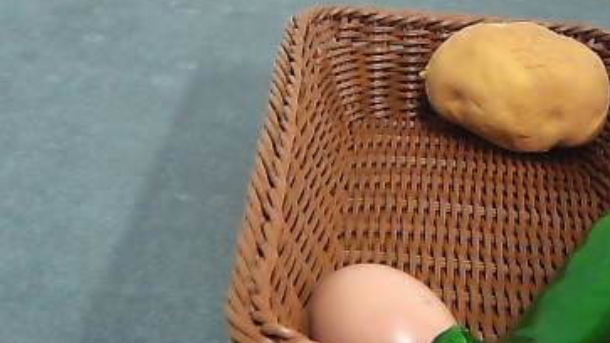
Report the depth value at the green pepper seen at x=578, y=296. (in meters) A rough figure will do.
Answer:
0.27
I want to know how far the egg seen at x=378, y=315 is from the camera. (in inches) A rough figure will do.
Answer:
10
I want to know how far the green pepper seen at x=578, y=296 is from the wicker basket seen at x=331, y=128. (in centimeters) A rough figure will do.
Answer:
16
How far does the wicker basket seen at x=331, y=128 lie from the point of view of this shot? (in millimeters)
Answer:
390
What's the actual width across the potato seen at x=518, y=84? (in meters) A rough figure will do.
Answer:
0.06
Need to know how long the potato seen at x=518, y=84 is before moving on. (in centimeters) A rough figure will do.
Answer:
9
